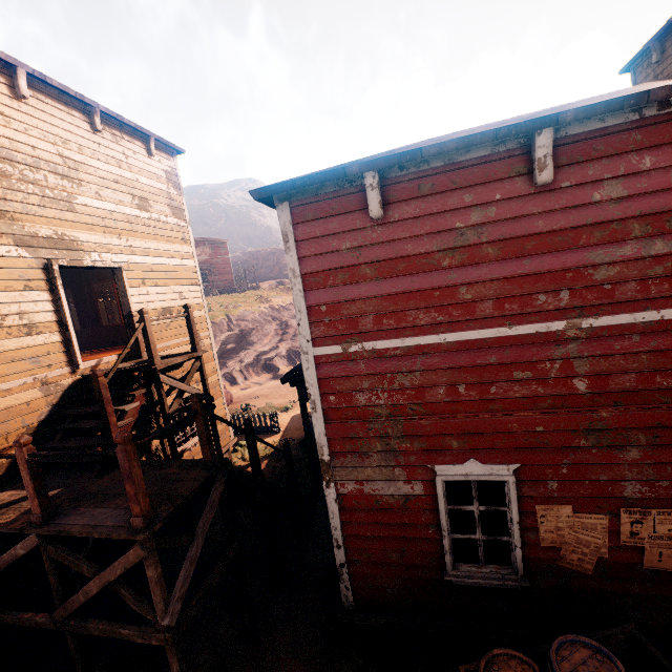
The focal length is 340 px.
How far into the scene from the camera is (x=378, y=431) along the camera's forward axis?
14.8 ft

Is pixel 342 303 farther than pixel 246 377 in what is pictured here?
No

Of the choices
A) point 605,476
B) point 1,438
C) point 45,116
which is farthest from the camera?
point 45,116

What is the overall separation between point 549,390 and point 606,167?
242 centimetres

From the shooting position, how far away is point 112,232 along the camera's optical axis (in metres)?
8.48

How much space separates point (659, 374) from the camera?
3.64 meters

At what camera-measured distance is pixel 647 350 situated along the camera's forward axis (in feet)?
11.9

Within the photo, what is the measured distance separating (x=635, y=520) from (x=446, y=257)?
376cm

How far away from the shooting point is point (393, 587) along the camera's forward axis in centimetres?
486

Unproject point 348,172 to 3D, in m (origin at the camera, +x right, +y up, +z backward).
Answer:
(0.14, 1.86, -3.84)

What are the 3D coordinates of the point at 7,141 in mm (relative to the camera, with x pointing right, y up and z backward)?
(-6321, 3752, -6473)

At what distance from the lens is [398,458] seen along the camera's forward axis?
4516mm

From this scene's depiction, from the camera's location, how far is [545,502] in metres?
4.15

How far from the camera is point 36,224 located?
6793 mm

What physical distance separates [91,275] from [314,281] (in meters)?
12.2

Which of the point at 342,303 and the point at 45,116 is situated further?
the point at 45,116

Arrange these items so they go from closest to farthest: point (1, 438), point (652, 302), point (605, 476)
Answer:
point (652, 302) → point (605, 476) → point (1, 438)

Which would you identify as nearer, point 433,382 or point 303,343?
point 433,382

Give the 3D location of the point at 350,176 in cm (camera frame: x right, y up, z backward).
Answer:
(17, 191, -404)

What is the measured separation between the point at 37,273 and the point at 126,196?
340 centimetres

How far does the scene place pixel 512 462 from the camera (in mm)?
4152

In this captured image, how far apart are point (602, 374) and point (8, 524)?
770 cm

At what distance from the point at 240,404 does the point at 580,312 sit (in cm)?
1744
